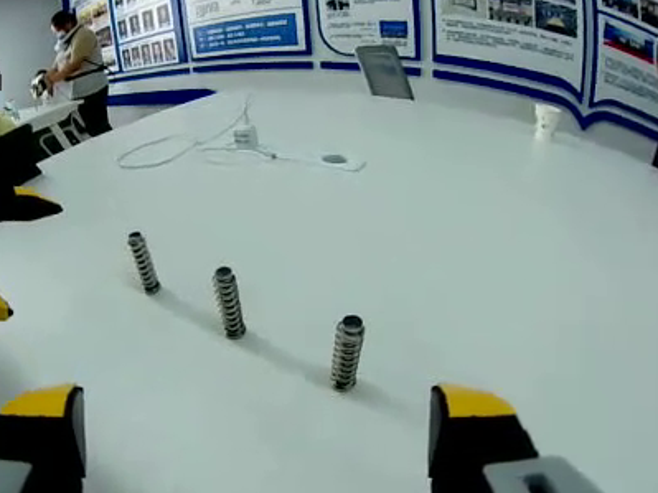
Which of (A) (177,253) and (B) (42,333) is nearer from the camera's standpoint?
(B) (42,333)

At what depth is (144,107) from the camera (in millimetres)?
3157

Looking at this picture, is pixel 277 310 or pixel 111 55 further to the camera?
pixel 111 55

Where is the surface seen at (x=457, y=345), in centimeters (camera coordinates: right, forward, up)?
(9.7, 23.8, -7.2)

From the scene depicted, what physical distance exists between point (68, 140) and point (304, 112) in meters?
1.86

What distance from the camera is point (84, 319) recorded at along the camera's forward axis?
236mm

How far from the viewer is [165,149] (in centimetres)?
60.6

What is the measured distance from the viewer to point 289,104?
90.5 cm

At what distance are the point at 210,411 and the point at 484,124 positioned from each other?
86.2 cm

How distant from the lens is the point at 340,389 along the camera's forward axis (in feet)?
0.68

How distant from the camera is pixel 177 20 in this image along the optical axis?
2356mm

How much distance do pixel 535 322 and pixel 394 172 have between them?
12.21 inches

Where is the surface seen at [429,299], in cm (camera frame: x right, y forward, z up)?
(8.5, 27.9, -4.4)

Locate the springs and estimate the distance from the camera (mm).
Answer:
[228, 299], 219 mm

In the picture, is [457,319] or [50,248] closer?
[457,319]

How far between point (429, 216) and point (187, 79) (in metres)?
3.08

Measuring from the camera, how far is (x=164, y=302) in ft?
0.87

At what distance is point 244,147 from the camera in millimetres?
566
